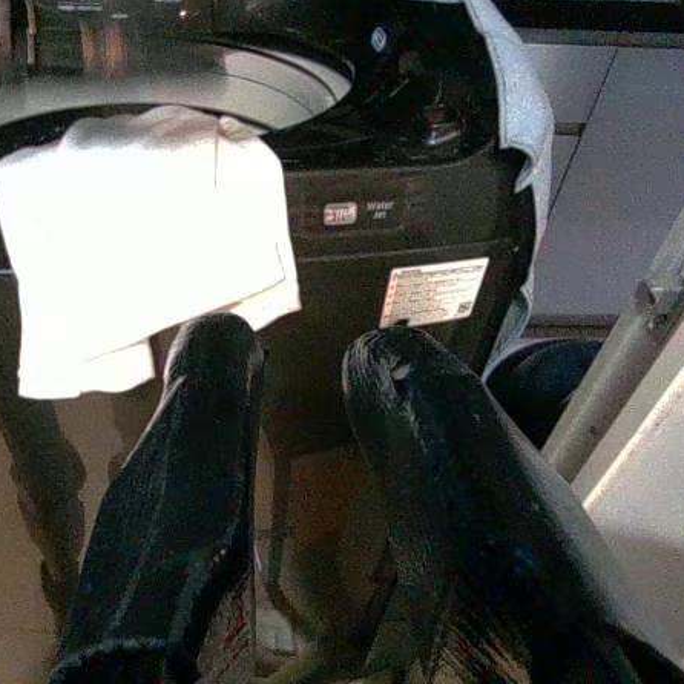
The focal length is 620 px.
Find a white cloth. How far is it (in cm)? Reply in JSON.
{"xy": [144, 223], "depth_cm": 32.0}
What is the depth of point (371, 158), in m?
0.35
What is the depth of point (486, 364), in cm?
45.0
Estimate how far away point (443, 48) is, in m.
0.41
